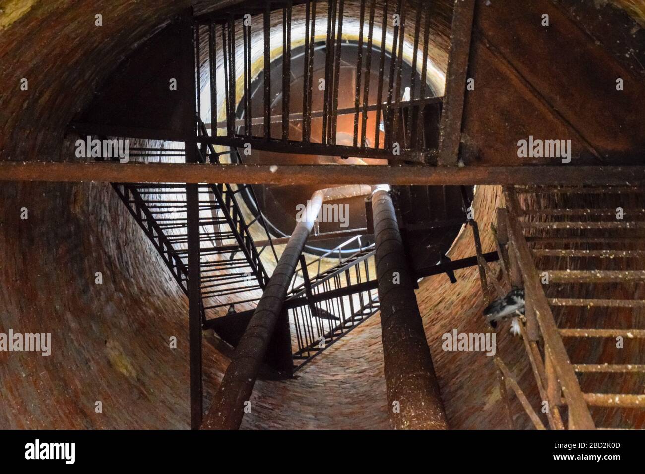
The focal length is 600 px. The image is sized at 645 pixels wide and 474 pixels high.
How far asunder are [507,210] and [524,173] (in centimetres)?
34

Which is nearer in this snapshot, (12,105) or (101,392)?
(12,105)

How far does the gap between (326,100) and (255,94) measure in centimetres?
1133

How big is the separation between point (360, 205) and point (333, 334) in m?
5.95

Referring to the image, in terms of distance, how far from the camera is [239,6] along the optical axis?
6.73 meters

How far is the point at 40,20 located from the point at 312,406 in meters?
6.51

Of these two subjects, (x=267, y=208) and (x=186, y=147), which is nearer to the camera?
(x=186, y=147)

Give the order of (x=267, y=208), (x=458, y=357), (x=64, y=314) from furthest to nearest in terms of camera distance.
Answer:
(x=267, y=208) > (x=458, y=357) > (x=64, y=314)

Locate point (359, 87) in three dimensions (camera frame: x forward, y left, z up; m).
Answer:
(5.89, -0.36, 1.46)

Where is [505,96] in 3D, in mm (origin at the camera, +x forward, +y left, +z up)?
(4902, -1486, 1140)

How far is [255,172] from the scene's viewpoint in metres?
4.70

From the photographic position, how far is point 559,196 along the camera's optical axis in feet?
20.7

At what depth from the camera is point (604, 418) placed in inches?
175

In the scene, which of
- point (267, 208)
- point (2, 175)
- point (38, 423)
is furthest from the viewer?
point (267, 208)

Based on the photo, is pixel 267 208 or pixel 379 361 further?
pixel 267 208

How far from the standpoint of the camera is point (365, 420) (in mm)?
8109

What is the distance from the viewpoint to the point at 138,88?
694 cm

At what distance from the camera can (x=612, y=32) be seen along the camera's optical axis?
15.0ft

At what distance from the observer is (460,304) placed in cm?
966

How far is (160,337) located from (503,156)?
5.45m

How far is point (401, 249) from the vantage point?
27.7 feet

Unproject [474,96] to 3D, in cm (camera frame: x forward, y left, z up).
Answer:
(488, -123, 113)

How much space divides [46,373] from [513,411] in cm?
447
